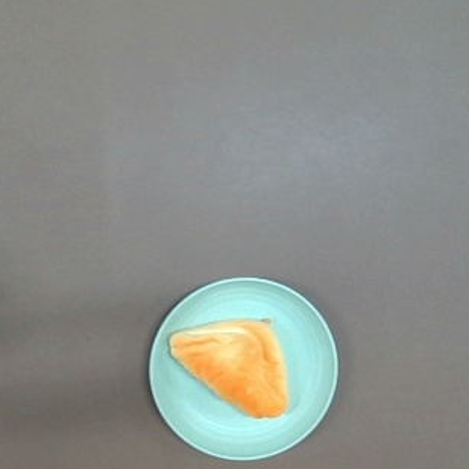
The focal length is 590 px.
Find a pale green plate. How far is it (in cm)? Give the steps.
Location: (199, 418)
Edges: (149, 368), (337, 368)
Size in the image = 337 − 149 = 188 px
True size ≈ 20.3 cm
Distance from the camera = focal length × true size ÷ size in the image = 590 × 20.3 ÷ 188 = 63.7 cm
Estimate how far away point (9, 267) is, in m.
0.62
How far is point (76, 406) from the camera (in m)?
0.64
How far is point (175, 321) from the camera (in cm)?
62.1
